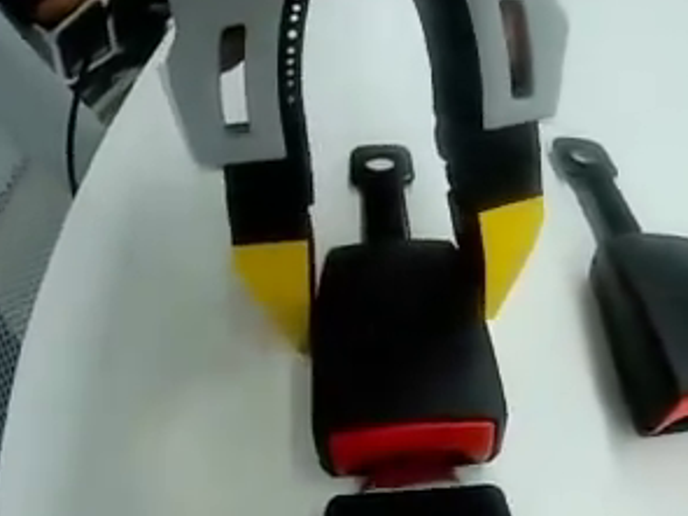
Pick the farther one: pixel (234, 206) or pixel (136, 435). Reply in plain English.
I'd go with pixel (136, 435).
Looking at this photo, what's the depth of pixel (509, 395)? Give it in centimetres. Reply in plain English.
Roughly 15.2 cm from the viewpoint.
I want the one farther from the camera, pixel (376, 155) or pixel (675, 505). Reply in plain English.
Pixel (376, 155) is farther.
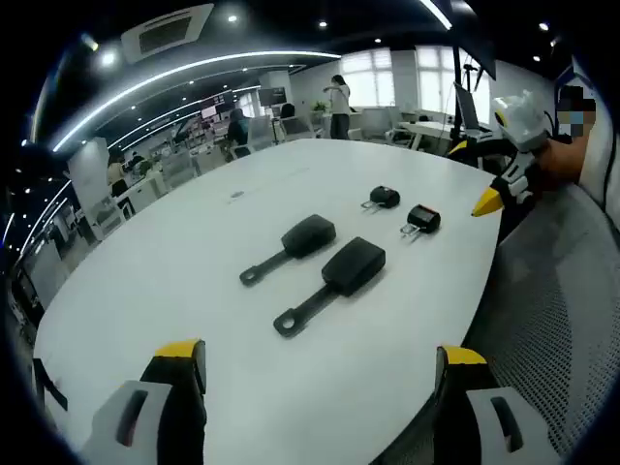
Pick the farther one: pixel (314, 287) or pixel (294, 346). Reply in plain English.
I'd go with pixel (314, 287).
Looking at this photo, what's the depth of pixel (201, 106)? Give it in centimetres. Reply in plain English.
Roughly 358.3 cm from the viewpoint.
I want the one farther from the camera, pixel (434, 173) or pixel (238, 232). Reply in plain English.
Pixel (434, 173) is farther.
